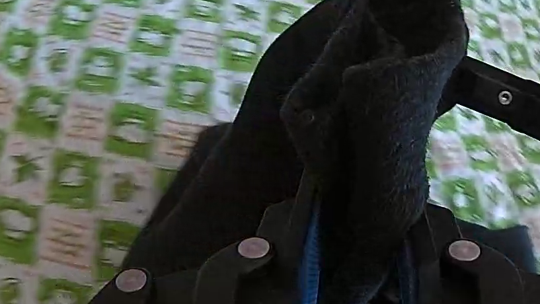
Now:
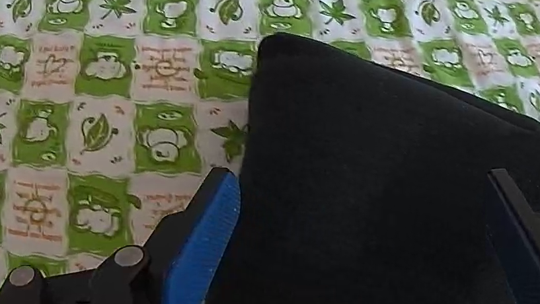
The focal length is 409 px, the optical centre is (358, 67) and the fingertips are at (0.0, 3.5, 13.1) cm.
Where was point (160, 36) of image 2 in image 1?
[179, 110]
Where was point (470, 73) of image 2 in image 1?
[435, 165]
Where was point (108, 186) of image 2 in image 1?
[130, 232]
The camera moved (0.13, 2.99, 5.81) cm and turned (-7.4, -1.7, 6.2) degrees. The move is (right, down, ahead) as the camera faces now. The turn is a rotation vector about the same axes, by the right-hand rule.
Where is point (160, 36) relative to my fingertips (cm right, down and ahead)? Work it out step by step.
Match in image 1: (179, 110)
Lens distortion: too large to triangulate
Estimated depth ≈ 24.5 cm
Right of the camera ≈ -13.0 cm
Down from the camera ≈ -2.1 cm
From the fingertips = (right, down, depth) − fingertips = (-13.0, -2.1, 24.5) − (0.0, 3.5, 13.1) = (-13.0, -5.6, 11.4) cm
Between the fingers? no
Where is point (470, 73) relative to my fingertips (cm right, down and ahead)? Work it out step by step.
Match in image 1: (435, 165)
Lens distortion: too large to triangulate
Estimated depth ≈ 31.3 cm
Right of the camera ≈ 8.8 cm
Down from the camera ≈ 0.4 cm
From the fingertips = (right, down, depth) − fingertips = (8.8, 0.4, 31.3) − (0.0, 3.5, 13.1) = (8.8, -3.1, 18.2) cm
Between the fingers? no
